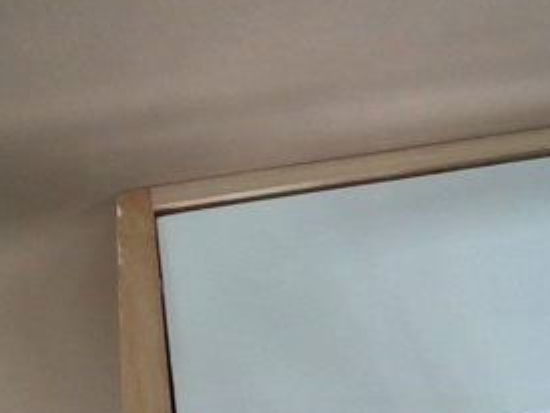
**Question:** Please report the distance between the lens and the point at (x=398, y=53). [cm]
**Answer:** 24.9

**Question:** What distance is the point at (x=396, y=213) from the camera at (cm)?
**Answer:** 25.2

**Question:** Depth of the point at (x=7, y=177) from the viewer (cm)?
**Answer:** 24.9

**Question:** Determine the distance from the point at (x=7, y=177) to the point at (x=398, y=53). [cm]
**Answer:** 13.0

